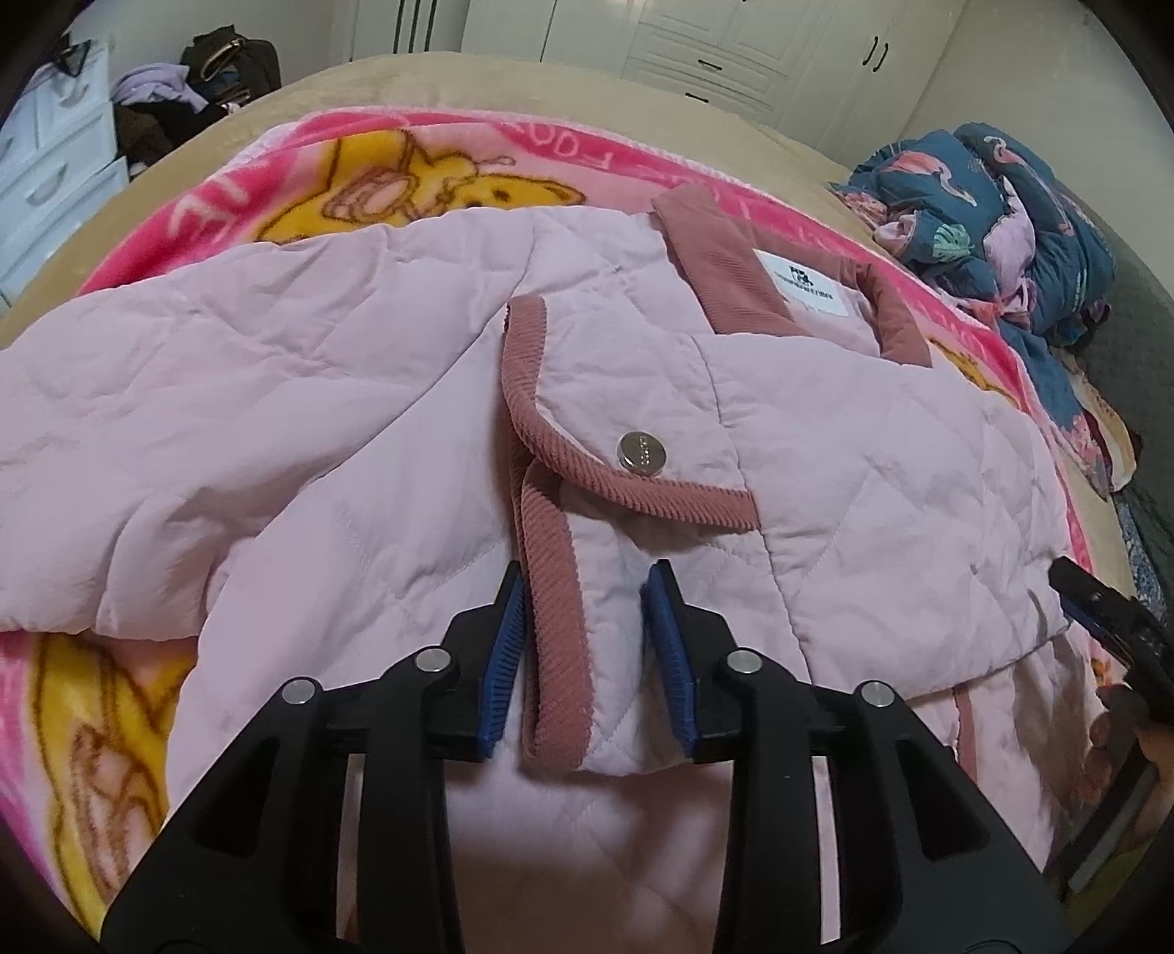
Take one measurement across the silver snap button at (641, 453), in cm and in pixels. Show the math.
True size ≈ 1.4 cm
Opposite edges: (618, 444), (665, 463)
Size in the image = √((665 - 618)² + (463 - 444)²) = 51 px
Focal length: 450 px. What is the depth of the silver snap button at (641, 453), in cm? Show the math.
Distance from the camera = focal length × true size / size in the image = 450 × 1.4 / 51 = 12.4 cm
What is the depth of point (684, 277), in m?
0.218
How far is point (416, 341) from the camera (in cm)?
15.0
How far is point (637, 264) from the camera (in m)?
0.212
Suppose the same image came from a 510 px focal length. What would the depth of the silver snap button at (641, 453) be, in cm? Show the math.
Distance from the camera = focal length × true size / size in the image = 510 × 1.4 / 51 = 14.0 cm
